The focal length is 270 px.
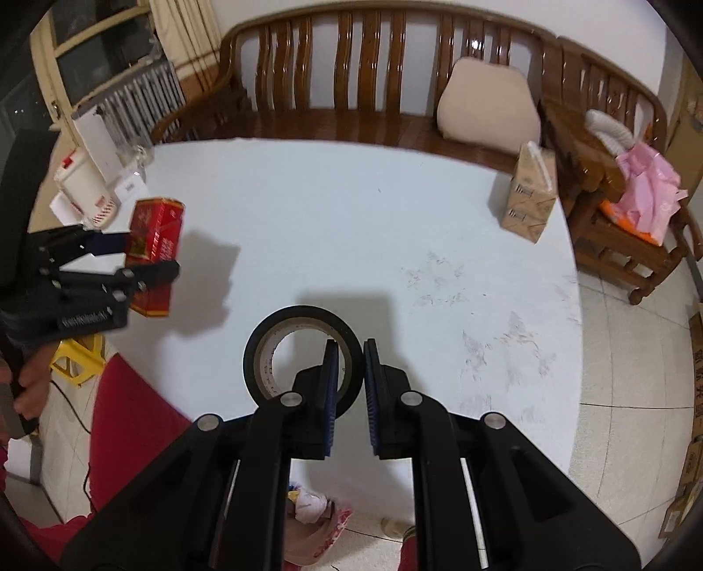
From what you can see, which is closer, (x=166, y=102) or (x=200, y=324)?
(x=200, y=324)

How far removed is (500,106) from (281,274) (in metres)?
0.98

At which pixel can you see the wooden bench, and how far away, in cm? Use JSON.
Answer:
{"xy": [351, 88], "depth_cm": 103.3}

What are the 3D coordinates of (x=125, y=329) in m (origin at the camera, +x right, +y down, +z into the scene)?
(-0.307, 0.064, 0.268)

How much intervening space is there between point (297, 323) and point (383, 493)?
0.17 metres

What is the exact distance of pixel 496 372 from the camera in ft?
0.69

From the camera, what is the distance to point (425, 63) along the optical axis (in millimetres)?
869

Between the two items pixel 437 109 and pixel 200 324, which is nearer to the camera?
pixel 200 324

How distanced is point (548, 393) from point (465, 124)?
925mm

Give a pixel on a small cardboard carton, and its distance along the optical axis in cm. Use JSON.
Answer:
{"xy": [530, 197], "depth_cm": 24.6}

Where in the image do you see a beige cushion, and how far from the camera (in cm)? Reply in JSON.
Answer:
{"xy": [488, 107], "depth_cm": 73.7}

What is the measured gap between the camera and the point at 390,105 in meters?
1.01

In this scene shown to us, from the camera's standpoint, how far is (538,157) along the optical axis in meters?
0.26

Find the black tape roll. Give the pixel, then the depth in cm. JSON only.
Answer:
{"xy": [303, 356], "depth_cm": 23.8}

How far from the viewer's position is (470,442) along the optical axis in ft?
0.20

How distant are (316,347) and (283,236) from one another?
0.504 ft

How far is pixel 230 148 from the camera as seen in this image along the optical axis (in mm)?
492

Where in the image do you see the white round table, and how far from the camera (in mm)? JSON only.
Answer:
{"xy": [351, 211], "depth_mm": 340}

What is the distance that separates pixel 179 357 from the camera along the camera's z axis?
24.5 centimetres

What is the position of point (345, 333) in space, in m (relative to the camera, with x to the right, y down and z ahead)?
(-0.003, 0.022, 0.116)

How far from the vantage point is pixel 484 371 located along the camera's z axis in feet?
0.70

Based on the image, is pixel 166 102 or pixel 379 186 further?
pixel 166 102
